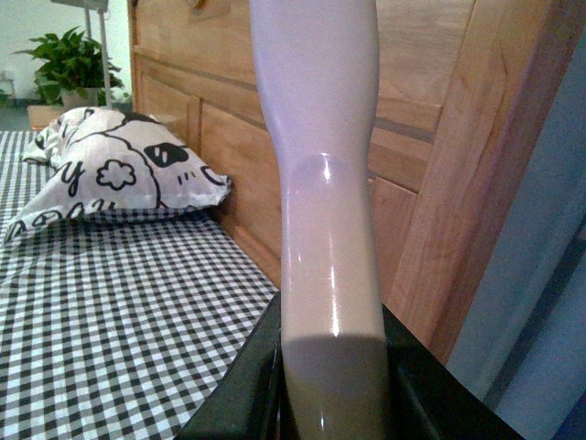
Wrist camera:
point-to-point distance the spot at pixel (98, 202)–the pale handle near (321, 138) (cm) = 67.7
closest to lens, the spot at pixel (288, 342) or the spot at pixel (239, 253) = spot at pixel (288, 342)
depth reading for the pale handle near (321, 138) (cm) = 9.4
the spot at pixel (326, 235) camera range (cm) = 8.2
